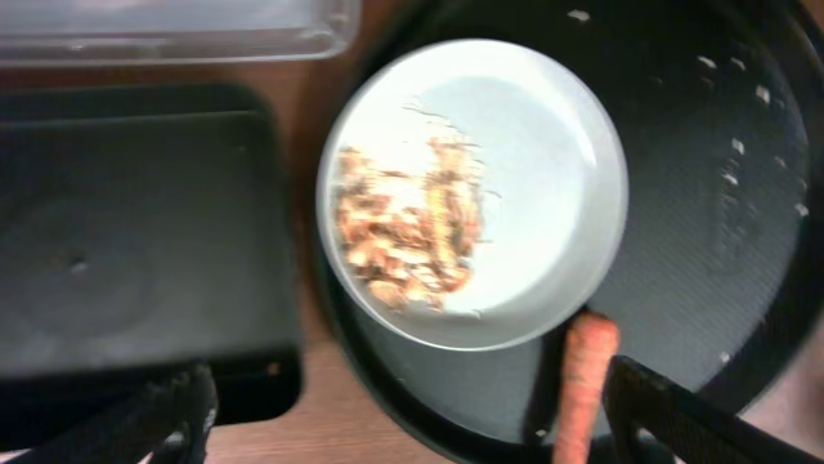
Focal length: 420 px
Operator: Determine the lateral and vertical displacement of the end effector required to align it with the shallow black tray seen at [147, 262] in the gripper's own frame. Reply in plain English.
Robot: Shift 16.2 cm to the left and 5.5 cm down.
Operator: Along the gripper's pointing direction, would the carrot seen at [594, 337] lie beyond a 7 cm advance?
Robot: yep
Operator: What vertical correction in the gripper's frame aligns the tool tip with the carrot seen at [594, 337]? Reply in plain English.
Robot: The TCP, moving up or down in the tool frame to center on the carrot seen at [594, 337], needs to go 10.5 cm down.
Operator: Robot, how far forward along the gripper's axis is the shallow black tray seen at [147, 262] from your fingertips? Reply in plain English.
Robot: 14.8 cm in the pointing direction.
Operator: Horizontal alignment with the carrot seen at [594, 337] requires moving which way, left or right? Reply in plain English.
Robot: Confirmed: right.
